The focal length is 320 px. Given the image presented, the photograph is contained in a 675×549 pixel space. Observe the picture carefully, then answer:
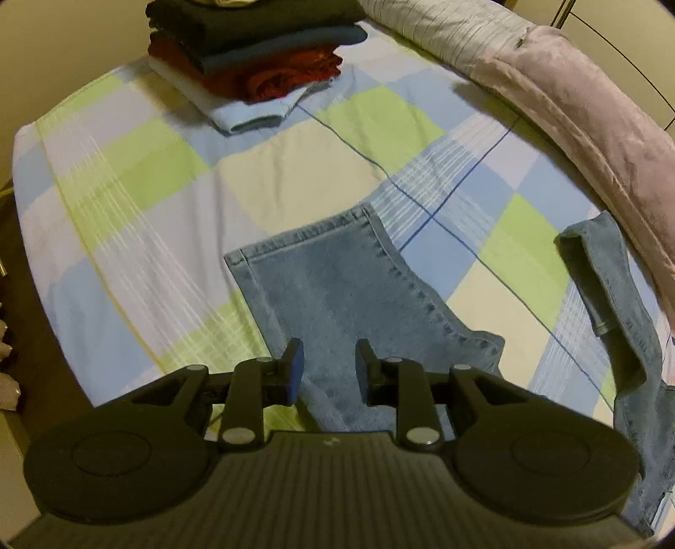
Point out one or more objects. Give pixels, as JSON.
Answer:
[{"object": "pink-grey quilt", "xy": [591, 110]}, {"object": "jeans", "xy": [612, 304]}]

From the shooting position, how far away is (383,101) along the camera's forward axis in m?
0.46

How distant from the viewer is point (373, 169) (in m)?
0.39

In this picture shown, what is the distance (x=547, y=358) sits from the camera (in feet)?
1.03

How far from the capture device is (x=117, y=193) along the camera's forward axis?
29.8 centimetres

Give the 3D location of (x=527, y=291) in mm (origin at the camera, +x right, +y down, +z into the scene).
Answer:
(256, 30, 349)

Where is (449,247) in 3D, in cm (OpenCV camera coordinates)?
(14.1, -2.4, 35.5)

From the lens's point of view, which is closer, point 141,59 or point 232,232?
point 232,232

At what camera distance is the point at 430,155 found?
1.375 feet

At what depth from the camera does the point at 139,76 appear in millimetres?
391

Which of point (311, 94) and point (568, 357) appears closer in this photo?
point (568, 357)

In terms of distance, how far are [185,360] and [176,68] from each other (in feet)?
1.38

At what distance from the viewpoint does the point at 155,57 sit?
1.266 feet

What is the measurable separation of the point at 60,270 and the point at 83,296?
0.05m

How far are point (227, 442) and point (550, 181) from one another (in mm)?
607

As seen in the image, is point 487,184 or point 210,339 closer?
point 210,339

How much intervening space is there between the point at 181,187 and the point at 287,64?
0.21 m

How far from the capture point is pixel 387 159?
39.8cm
